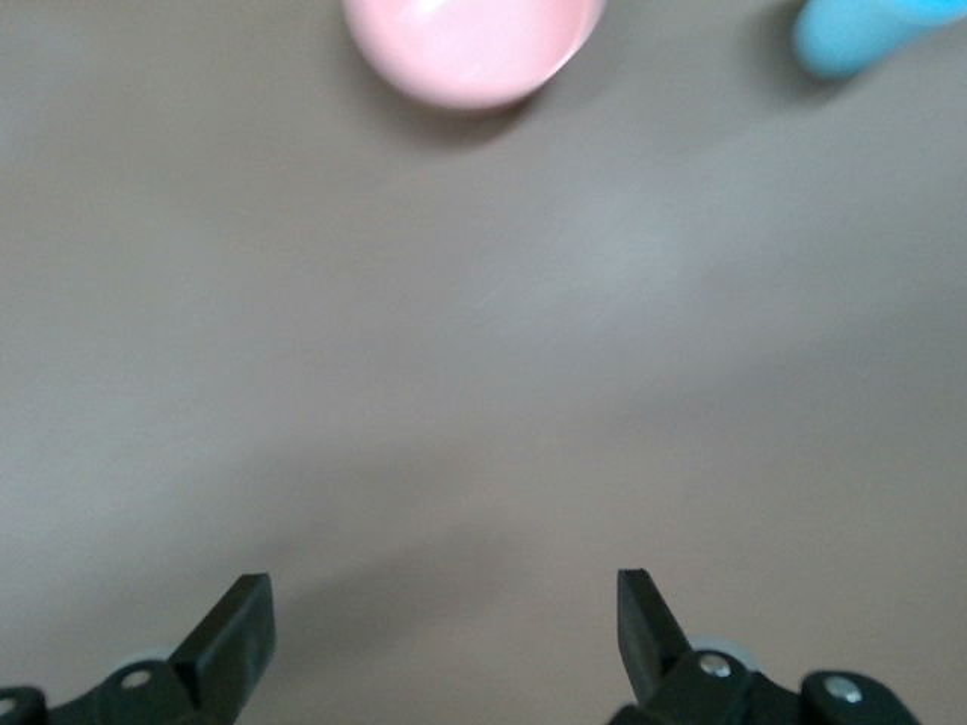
Which horizontal and vertical shift centers the end effector on the paler blue cup at pixel x=840, y=37?
(A) left 213 mm and down 225 mm
(B) right 213 mm and down 225 mm
(C) left 213 mm and up 225 mm
(D) right 213 mm and up 225 mm
Answer: D
I need the approach-axis distance from the fingertips to the paler blue cup at pixel x=840, y=37.
(A) 189 mm
(B) 120 mm
Answer: A
